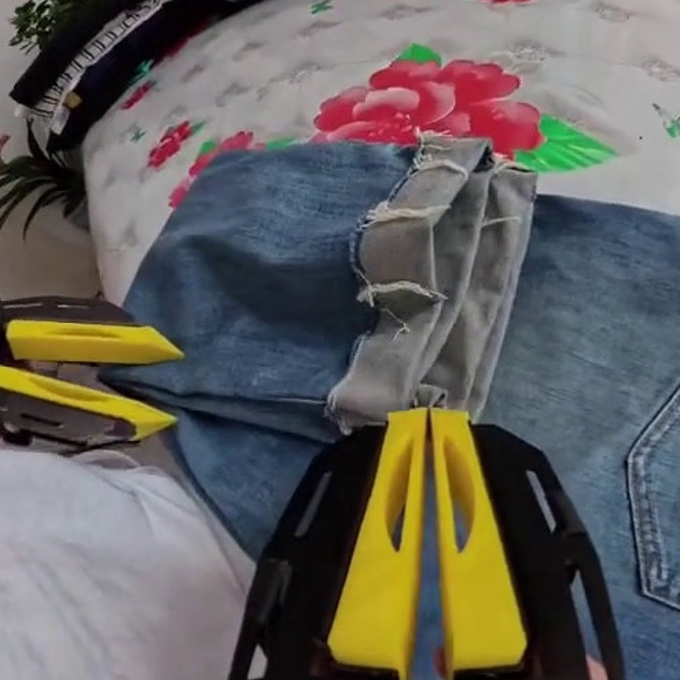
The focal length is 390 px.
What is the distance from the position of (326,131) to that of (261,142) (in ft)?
0.284

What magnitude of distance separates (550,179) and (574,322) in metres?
0.134

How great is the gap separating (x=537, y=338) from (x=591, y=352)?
0.104 feet

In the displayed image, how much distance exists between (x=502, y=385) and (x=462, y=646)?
171 millimetres

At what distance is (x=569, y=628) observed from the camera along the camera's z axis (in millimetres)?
45

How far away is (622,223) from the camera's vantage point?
195mm

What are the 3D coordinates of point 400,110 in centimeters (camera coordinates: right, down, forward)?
(4.8, -22.3, 34.8)

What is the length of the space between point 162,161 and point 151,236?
0.147m

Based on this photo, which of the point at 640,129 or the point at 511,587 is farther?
the point at 640,129

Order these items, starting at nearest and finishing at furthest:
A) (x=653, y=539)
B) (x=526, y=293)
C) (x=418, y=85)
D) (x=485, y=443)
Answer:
(x=485, y=443) < (x=653, y=539) < (x=526, y=293) < (x=418, y=85)

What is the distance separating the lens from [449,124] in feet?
1.038

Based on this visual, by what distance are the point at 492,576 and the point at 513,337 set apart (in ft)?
0.557

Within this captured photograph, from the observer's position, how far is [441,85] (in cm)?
34.0

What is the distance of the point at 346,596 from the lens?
0.201 ft

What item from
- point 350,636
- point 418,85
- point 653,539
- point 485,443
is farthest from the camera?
point 418,85

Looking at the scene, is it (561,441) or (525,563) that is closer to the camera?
(525,563)

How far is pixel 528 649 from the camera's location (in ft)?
0.148

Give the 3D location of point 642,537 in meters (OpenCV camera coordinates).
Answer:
(0.156, 0.097, 0.142)

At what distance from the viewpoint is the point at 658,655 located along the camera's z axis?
108 millimetres

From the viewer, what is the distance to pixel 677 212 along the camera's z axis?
0.210 m

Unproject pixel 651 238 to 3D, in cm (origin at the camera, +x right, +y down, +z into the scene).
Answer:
(18.1, -7.3, 18.4)

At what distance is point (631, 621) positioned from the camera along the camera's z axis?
126 mm

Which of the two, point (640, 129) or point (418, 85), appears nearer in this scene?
point (640, 129)
